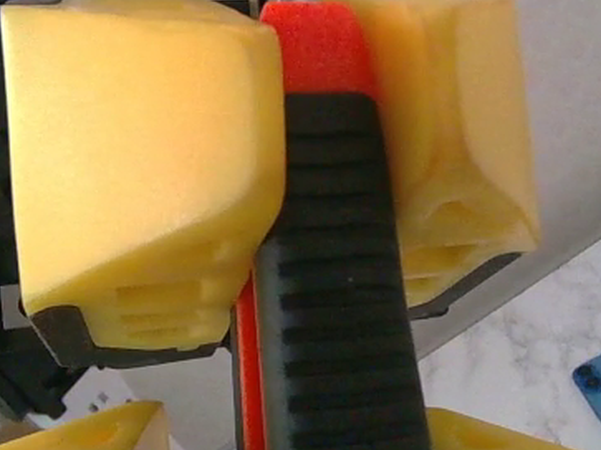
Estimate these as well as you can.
At what distance from the camera does the orange-and-black knife at (x=341, y=331) appear? Tell me briefly.

The camera is 5.8 cm from the orange-and-black knife at (x=341, y=331).

Along the viewing direction, how far away is point (x=394, y=263)? Tell me briefly.

6.1 cm or so.

What is the distance between the camera and point (x=48, y=230)? Tell me briefly.

That's 6.4 cm.

Which is closer to the camera if you compare point (x=43, y=197) and point (x=567, y=374)? Tell me briefly.

Point (x=43, y=197) is in front.

Distance of point (x=12, y=444) from the lens? Tell me briefly.

7.7 cm from the camera.

Tell me how far into the scene point (x=338, y=52) sits, measured from the camera. Tell me briefly.

The camera is 6.1 cm from point (x=338, y=52).

Does point (x=360, y=230) lie beyond 10 cm of the camera? (Y/N)

N

How far is it from the orange-and-black knife at (x=341, y=331) over to point (x=48, y=230)? Tell me briefly.

The distance is about 3.0 cm.

